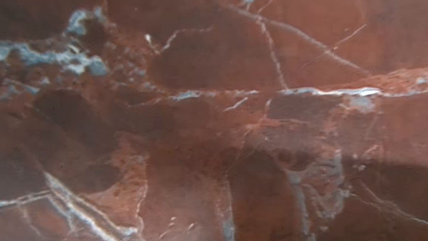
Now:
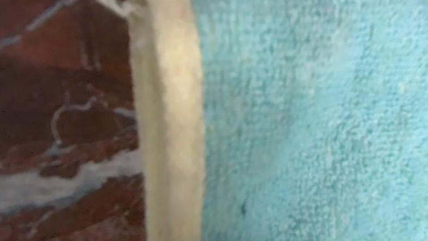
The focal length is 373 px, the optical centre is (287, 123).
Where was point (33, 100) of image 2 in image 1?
out of view
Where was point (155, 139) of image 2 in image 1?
out of view
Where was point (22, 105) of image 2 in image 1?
out of view
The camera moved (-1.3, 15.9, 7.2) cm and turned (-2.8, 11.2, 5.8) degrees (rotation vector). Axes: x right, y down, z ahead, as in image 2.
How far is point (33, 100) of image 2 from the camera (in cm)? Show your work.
In image 1: out of view, so can't triangulate
Estimated depth ~ 7.2 cm
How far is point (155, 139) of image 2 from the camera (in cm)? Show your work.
In image 1: out of view, so can't triangulate
Estimated depth ~ 7.7 cm
